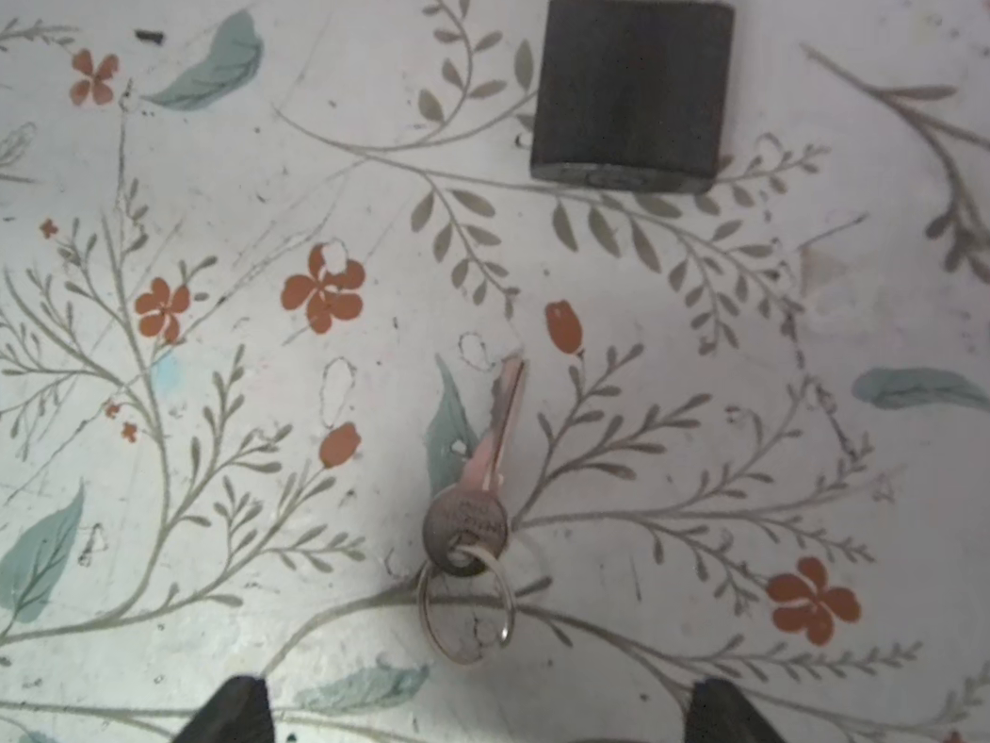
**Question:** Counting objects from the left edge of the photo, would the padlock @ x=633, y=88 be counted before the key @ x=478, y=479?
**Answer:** no

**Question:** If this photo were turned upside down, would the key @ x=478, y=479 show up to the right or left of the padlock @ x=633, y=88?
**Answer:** right

